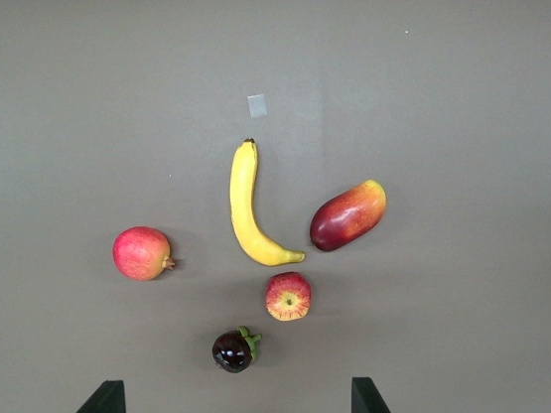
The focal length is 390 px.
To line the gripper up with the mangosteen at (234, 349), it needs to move 3.4 centimeters left.
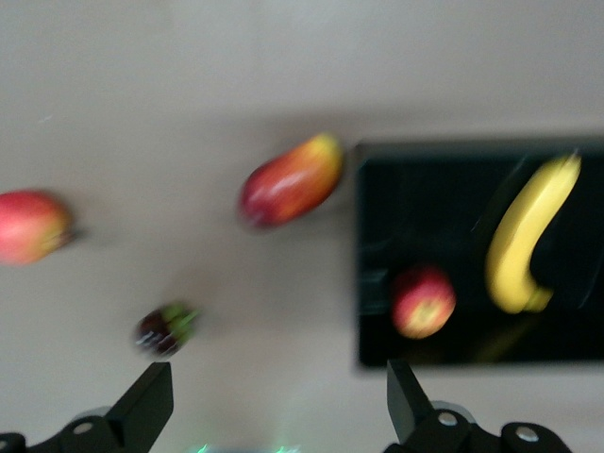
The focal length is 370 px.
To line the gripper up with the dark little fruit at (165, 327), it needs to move 15.9 centimeters left.
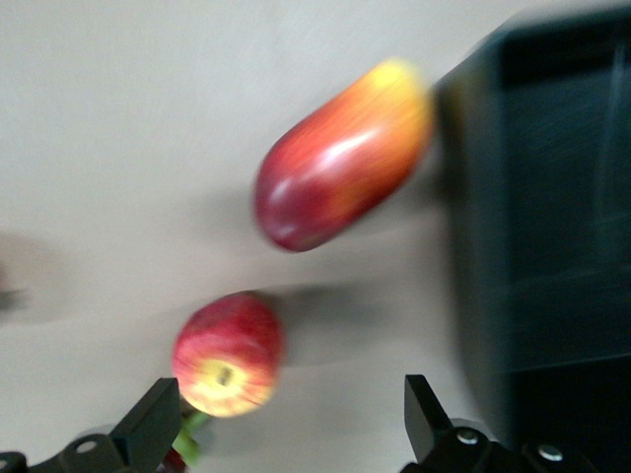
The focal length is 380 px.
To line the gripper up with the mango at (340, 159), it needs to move 2.1 centimeters right.
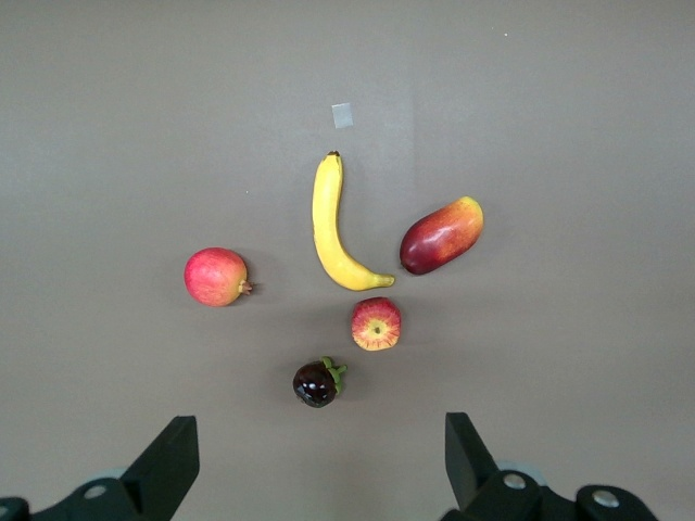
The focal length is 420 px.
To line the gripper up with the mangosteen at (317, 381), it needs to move 3.4 centimeters left.
